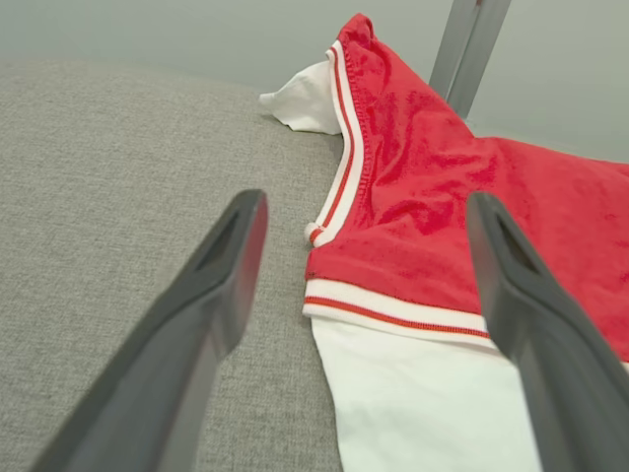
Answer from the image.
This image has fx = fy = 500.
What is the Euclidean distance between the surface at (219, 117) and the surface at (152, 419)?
0.319 m.
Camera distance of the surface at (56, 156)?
0.295 m.
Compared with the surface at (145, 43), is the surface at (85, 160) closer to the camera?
Yep.
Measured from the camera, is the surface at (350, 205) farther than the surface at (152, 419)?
Yep.
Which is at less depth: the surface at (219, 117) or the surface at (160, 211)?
The surface at (160, 211).
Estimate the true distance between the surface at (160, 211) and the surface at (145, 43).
0.524 m.
